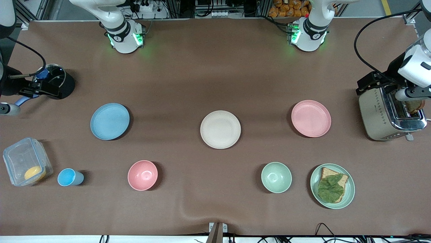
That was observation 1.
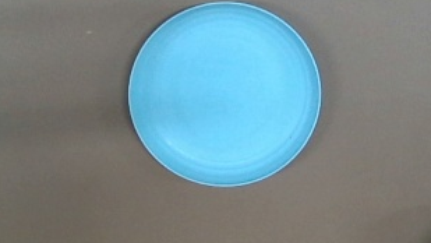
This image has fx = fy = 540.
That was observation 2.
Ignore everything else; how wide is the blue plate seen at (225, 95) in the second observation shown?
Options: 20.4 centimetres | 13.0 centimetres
20.4 centimetres
